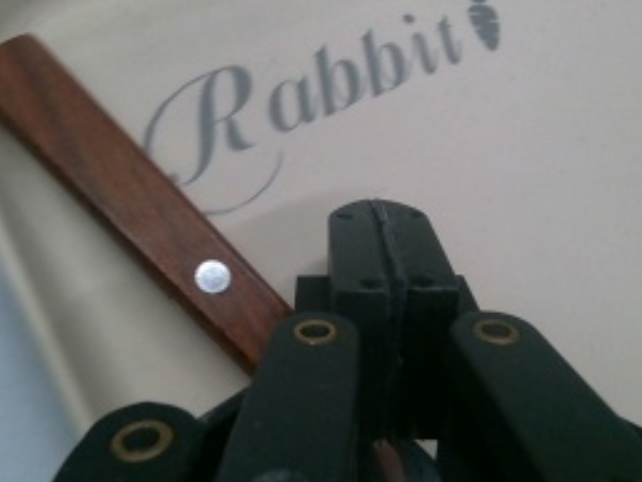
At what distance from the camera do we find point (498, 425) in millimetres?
59

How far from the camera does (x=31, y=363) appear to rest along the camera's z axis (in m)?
0.098

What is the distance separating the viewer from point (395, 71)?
13.2 centimetres

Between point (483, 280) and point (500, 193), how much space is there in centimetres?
2.2

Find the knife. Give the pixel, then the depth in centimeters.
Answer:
(148,221), 10.3 centimeters

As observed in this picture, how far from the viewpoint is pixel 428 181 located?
0.125m

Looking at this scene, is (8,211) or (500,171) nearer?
(8,211)

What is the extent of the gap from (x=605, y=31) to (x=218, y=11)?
0.348 ft

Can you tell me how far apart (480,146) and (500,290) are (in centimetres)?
3.5

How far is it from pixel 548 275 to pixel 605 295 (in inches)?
0.57

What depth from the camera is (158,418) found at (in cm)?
6.0

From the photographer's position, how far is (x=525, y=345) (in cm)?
7.1

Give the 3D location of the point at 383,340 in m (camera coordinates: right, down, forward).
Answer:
(0.009, 0.015, 0.080)

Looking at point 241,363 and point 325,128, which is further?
point 325,128

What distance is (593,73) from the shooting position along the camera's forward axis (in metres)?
0.144

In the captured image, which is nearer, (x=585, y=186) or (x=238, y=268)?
(x=238, y=268)

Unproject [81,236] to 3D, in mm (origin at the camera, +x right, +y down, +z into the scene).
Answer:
(-47, -1, 106)

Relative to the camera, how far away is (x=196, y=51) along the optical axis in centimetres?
12.3
